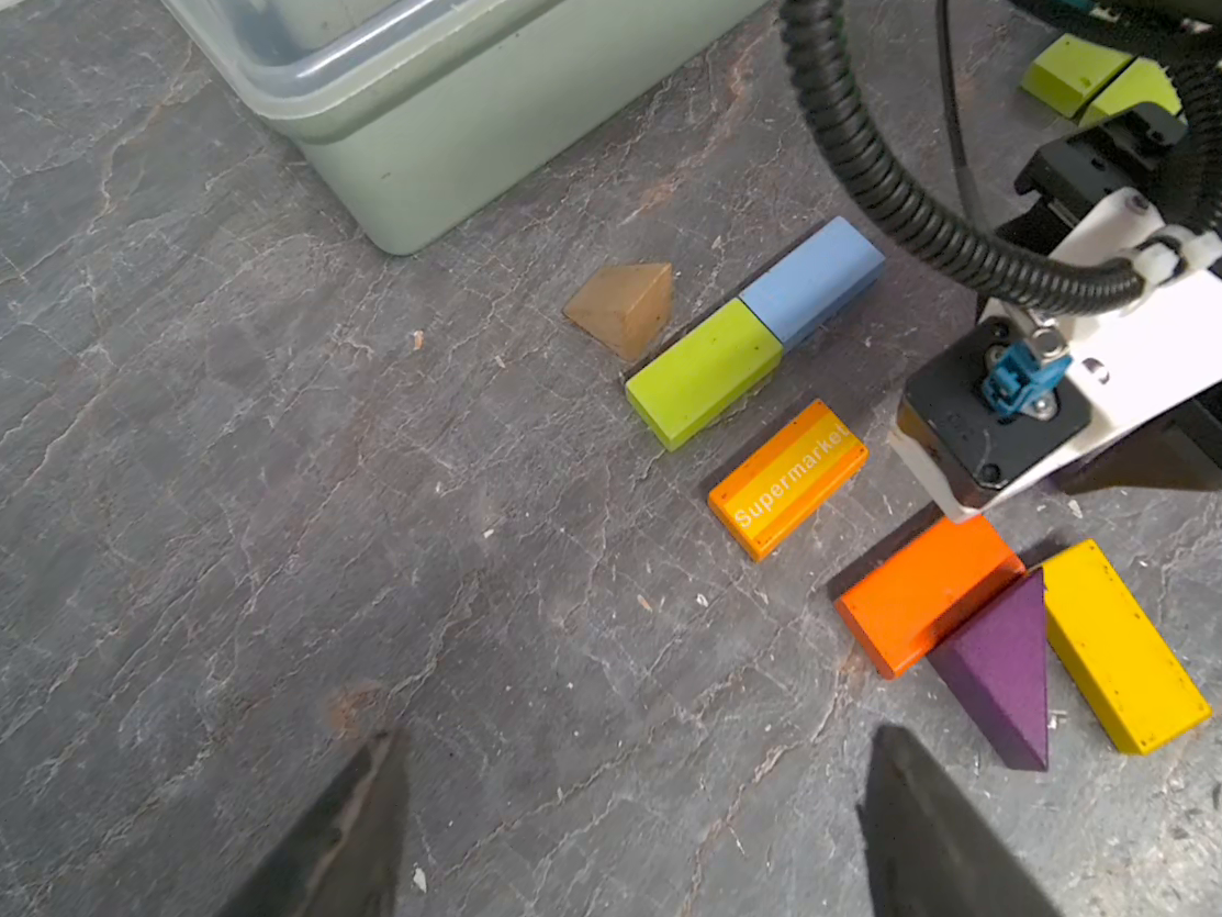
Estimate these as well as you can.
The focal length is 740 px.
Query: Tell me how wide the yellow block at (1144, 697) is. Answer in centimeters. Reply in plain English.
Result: My estimate is 3.3 cm.
